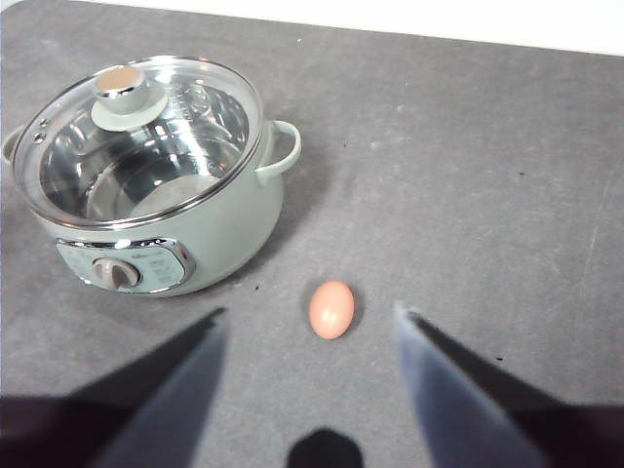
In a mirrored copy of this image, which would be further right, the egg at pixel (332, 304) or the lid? The lid
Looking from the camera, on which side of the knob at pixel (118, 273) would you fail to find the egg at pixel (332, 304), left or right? Left
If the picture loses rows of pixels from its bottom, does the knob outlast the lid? No
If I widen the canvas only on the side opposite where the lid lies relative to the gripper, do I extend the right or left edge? Right
